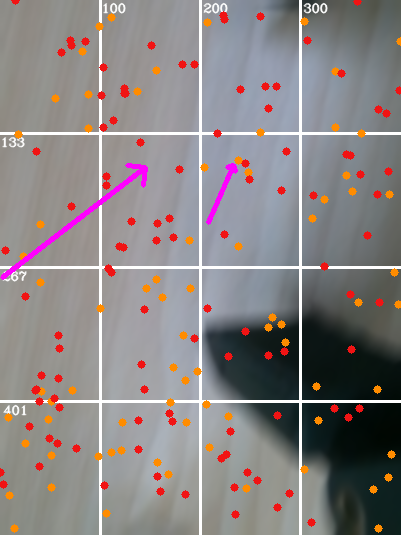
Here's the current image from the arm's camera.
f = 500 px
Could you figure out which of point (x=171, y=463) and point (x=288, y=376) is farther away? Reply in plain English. Of the two, point (x=171, y=463) and point (x=288, y=376), the farther is point (x=171, y=463).
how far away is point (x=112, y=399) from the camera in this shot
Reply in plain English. Point (x=112, y=399) appears at a camera distance of 5.4 in.
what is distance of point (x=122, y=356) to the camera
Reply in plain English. The z-distance from the camera to point (x=122, y=356) is 5.3 in.
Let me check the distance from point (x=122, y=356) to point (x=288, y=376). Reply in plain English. The segment joining point (x=122, y=356) and point (x=288, y=376) has a length of 2.9 in.
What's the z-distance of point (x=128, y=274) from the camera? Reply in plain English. Point (x=128, y=274) appears at a camera distance of 5.1 in.
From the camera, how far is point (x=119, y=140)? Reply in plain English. Point (x=119, y=140) lies at roughly 5.0 in from the camera.
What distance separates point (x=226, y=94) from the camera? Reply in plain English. Point (x=226, y=94) sits 4.4 in from the camera.
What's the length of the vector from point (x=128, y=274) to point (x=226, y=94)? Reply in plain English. The straight-line distance between point (x=128, y=274) and point (x=226, y=94) is 2.0 in.
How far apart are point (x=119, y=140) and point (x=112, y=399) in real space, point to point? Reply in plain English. The distance from point (x=119, y=140) to point (x=112, y=399) is 2.7 in.
